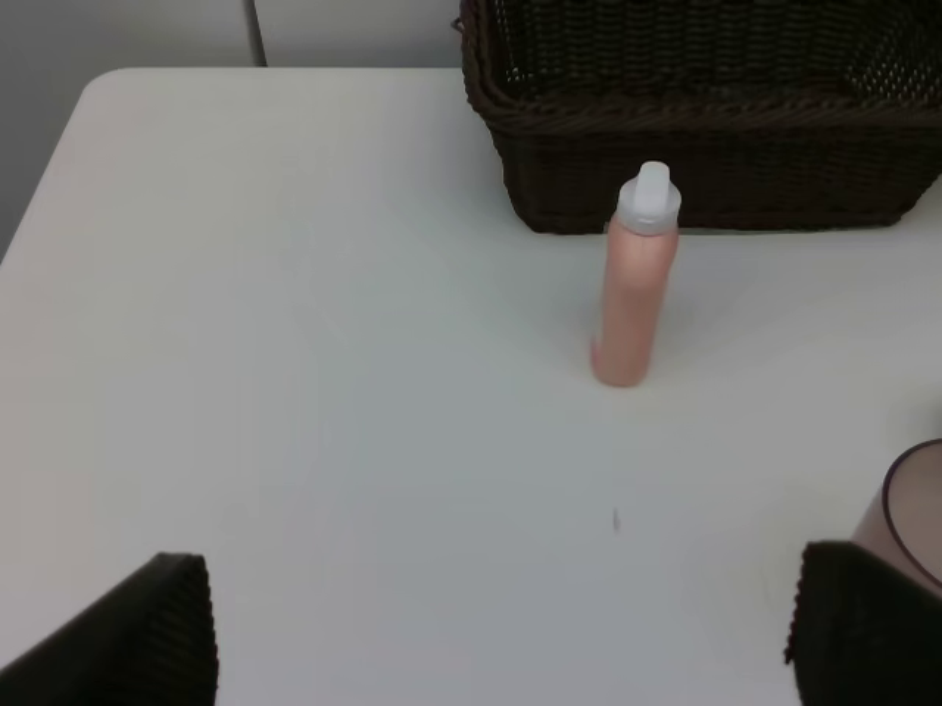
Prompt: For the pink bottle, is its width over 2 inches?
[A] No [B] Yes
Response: [A] No

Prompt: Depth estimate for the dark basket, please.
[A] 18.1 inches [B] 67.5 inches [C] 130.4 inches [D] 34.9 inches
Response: [A] 18.1 inches

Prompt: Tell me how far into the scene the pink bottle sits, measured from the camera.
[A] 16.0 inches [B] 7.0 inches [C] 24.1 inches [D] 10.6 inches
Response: [A] 16.0 inches

